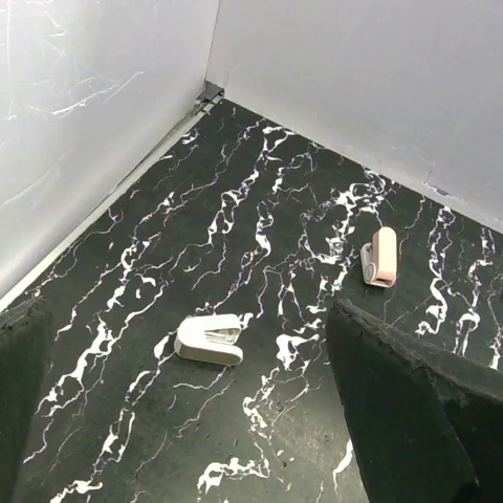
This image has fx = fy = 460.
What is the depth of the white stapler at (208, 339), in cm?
43.1
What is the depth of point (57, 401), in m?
0.396
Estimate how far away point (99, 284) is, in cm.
47.4
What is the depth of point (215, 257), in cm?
52.2
